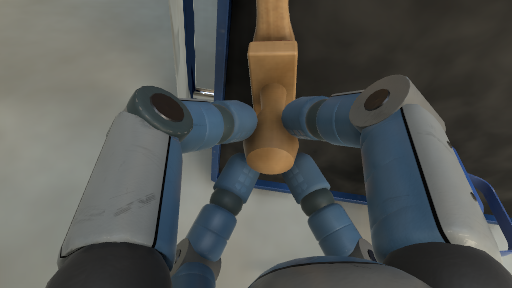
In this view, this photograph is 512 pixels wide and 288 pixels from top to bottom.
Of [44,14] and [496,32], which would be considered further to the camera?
[44,14]

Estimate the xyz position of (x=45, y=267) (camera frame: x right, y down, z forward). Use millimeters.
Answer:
(-221, 130, 281)

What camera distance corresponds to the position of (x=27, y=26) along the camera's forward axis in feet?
1.724

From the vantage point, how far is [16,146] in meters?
0.362

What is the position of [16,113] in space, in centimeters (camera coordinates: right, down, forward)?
(-35.4, -4.5, 39.5)

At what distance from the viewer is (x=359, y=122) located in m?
0.084

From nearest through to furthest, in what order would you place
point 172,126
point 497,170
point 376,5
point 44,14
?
point 172,126, point 376,5, point 497,170, point 44,14

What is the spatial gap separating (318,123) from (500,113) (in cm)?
24.6

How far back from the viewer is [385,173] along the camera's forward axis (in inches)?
2.49

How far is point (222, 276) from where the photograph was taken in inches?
11.85

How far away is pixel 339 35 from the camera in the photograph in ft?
0.670

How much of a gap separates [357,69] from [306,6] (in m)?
0.070

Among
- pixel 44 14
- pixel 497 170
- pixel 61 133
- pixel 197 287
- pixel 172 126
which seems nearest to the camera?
pixel 172 126

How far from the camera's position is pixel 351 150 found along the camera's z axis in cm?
30.8

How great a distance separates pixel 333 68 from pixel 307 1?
6.1 centimetres

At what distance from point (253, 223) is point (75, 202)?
8.69 inches

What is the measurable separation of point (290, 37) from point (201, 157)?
10.38 inches

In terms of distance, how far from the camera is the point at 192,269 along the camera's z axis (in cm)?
12.2

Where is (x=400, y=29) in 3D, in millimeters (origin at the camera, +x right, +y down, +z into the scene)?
(106, -84, 197)

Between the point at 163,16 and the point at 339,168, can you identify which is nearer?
the point at 339,168

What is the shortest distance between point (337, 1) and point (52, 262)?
368 mm

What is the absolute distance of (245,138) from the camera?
0.143 meters

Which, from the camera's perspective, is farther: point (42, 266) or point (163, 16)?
point (163, 16)
